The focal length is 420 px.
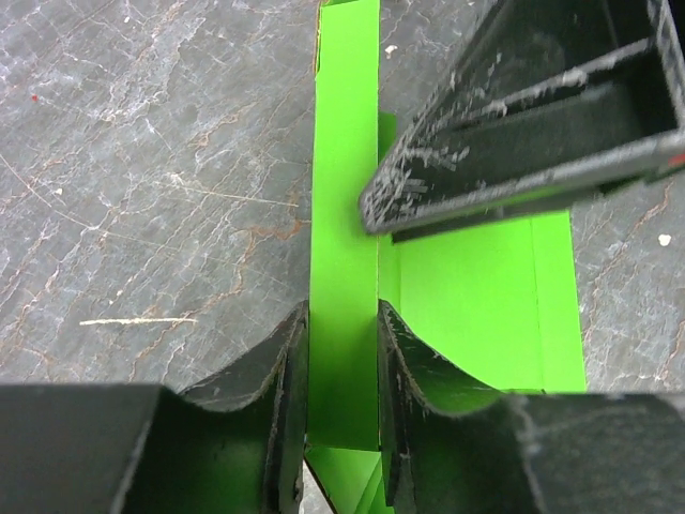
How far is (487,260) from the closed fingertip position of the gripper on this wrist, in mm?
107

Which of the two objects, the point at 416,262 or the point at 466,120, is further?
the point at 416,262

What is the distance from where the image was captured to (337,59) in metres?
0.144

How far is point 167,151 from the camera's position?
0.866 ft

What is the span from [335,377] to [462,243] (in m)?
0.124

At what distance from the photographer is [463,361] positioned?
8.35 inches

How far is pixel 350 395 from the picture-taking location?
0.127 m

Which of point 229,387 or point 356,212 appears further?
point 356,212

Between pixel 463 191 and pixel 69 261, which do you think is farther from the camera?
pixel 69 261

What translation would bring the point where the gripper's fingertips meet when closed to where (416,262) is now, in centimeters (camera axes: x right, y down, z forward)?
(3.8, -1.7, 7.5)

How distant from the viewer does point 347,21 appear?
0.144 m

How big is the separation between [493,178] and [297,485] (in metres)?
0.091

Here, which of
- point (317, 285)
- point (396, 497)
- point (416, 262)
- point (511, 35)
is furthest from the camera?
point (416, 262)

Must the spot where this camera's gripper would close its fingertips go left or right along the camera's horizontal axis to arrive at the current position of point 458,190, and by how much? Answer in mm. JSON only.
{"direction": "right", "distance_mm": 32}

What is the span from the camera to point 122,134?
268 mm

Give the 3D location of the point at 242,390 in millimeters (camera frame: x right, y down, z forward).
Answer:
(-19, 24, 75)

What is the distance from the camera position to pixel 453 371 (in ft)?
0.287

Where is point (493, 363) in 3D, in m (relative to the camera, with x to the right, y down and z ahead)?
(0.074, 0.054, 0.212)

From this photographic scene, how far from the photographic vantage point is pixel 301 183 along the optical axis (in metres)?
0.256

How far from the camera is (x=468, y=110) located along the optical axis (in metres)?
0.113

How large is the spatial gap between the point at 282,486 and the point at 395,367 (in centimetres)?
3.2

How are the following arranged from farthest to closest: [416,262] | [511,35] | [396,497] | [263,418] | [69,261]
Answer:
[69,261] > [416,262] > [511,35] > [396,497] > [263,418]

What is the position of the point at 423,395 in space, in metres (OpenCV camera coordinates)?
(0.012, 0.023, 0.069)

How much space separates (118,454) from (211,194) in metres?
0.242

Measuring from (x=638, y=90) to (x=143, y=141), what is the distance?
0.263 meters

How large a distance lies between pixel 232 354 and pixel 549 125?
19.5cm

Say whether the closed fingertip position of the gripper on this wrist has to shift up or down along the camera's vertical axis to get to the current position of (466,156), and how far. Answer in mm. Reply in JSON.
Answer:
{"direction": "up", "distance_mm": 47}
